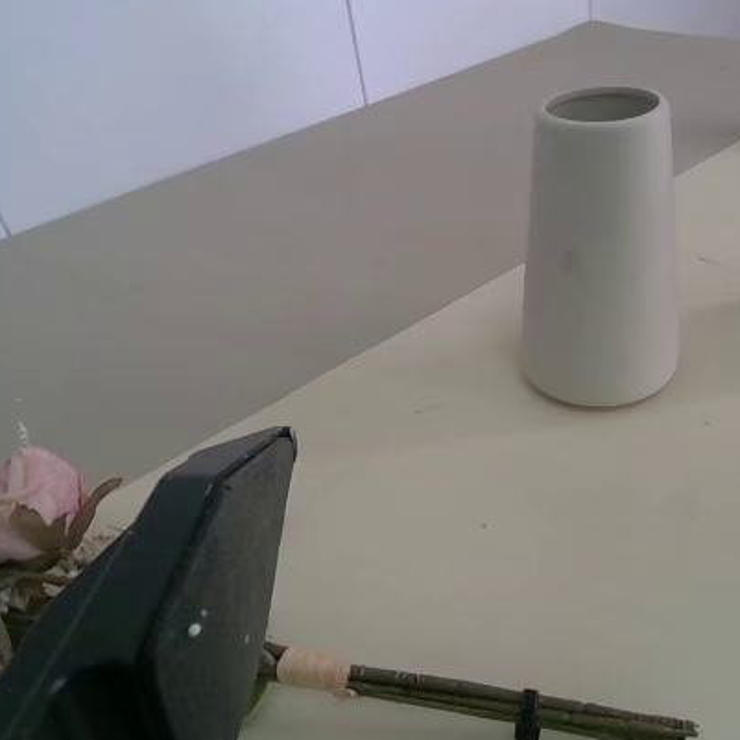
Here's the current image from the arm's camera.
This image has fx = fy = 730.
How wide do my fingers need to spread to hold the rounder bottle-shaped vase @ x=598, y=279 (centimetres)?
6.4
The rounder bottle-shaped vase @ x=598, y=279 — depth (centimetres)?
31.5
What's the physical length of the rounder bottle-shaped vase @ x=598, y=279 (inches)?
5.6
